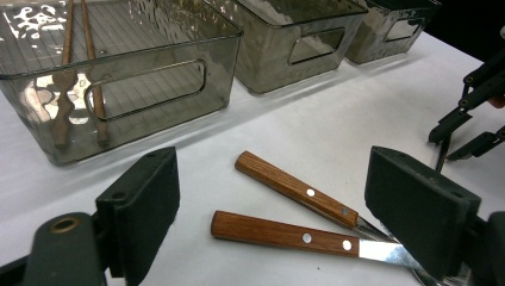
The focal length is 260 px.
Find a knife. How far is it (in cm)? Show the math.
Pixel: (234, 227)
Opposite edges: (315, 252), (319, 230)
Span in the image = sqrt((319 - 315)^2 + (252 - 230)^2) = 22 px
Real span ≈ 1.4 cm
Distance = focal length * real span / span in the image = 260 * 1.4 / 22 = 16.5 cm
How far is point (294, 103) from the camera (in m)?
0.28
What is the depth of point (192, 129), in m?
0.23
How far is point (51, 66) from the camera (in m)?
0.24
